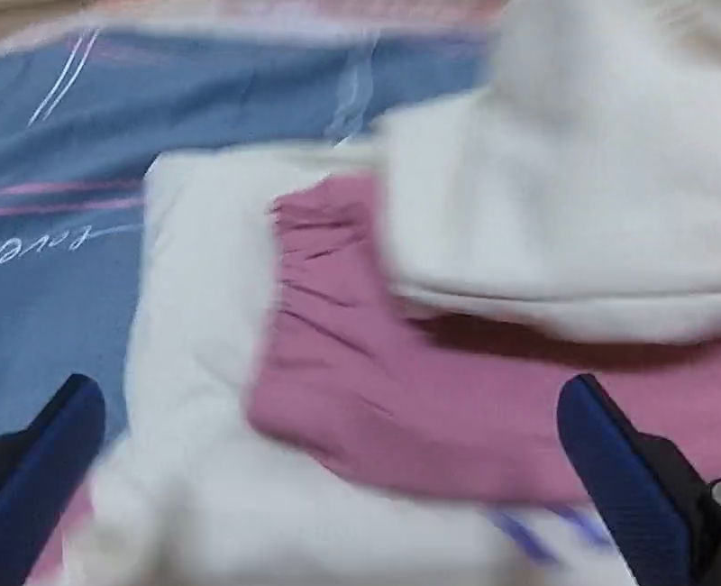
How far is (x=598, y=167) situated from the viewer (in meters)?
0.171

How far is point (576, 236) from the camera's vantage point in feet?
0.584

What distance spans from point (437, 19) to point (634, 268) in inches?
24.17

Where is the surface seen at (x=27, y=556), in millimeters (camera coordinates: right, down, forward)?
(-53, 46, 71)

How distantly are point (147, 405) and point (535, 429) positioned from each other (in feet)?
0.450

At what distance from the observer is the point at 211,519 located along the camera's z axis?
0.555 ft

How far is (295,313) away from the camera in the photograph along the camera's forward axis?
0.197 meters

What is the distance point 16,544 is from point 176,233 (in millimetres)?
183

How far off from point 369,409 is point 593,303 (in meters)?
0.082

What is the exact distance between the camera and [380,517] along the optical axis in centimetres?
18.6

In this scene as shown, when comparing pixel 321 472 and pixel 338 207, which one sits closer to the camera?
pixel 321 472

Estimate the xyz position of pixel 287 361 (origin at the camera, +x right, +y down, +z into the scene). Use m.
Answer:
(-0.025, 0.024, 0.188)

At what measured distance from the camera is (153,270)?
22.4cm

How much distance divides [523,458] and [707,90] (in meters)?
0.156

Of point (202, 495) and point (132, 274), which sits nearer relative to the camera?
point (202, 495)

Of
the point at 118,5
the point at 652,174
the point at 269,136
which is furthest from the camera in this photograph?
the point at 118,5

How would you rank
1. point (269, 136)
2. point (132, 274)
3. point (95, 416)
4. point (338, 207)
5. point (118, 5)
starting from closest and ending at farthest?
point (95, 416) → point (338, 207) → point (132, 274) → point (269, 136) → point (118, 5)

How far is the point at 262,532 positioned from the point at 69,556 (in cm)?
6.8

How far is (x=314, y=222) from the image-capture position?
222 mm

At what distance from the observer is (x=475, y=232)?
19.4 cm

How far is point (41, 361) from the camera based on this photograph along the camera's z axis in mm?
231

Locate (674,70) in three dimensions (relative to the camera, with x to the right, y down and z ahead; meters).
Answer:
(0.125, -0.082, 0.178)

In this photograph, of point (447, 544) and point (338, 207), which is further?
point (338, 207)
